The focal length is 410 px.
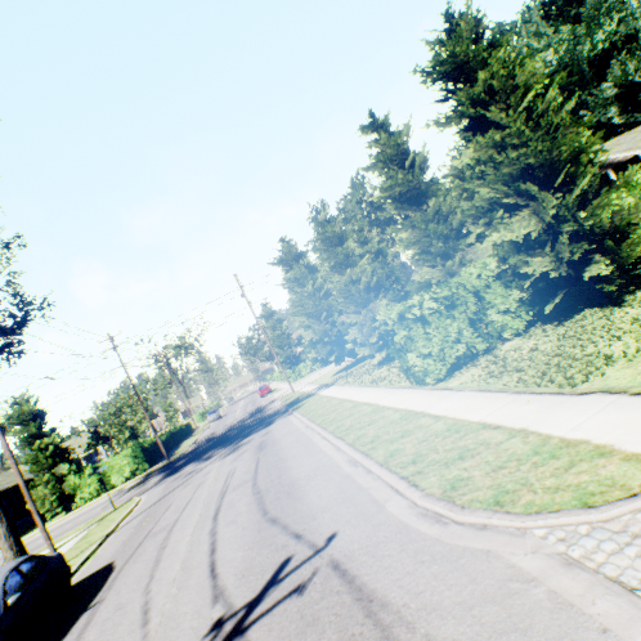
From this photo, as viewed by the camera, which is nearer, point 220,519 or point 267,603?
point 267,603

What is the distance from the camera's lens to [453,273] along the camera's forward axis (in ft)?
66.8

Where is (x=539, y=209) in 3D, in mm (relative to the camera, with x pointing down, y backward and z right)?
(-3033, -11205, 5967)

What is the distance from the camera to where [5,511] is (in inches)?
700

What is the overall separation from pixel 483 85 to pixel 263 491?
1304 cm

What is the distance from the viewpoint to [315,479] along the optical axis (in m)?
9.92

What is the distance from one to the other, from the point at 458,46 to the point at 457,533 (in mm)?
12651

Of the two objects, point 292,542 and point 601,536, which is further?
point 292,542

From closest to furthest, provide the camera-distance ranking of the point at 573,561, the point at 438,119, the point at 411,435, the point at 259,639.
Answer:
the point at 573,561 < the point at 259,639 < the point at 411,435 < the point at 438,119

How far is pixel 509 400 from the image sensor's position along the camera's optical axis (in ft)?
26.9

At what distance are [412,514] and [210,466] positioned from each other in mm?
16293

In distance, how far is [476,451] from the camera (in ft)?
22.1

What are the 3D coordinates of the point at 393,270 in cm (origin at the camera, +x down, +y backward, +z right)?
(-520, -4313, 759)

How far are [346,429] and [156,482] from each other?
1749 centimetres

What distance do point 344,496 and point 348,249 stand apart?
18736mm

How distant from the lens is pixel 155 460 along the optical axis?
37.7 metres

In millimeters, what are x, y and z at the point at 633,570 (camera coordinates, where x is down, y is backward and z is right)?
(2007, -3354, 2513)

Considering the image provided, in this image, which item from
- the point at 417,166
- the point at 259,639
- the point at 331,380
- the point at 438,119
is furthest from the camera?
the point at 331,380

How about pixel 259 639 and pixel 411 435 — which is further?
pixel 411 435

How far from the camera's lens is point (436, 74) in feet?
40.6

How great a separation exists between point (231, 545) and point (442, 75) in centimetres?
1394

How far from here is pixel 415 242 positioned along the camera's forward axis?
2046 centimetres

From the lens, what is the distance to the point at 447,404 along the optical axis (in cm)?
1005
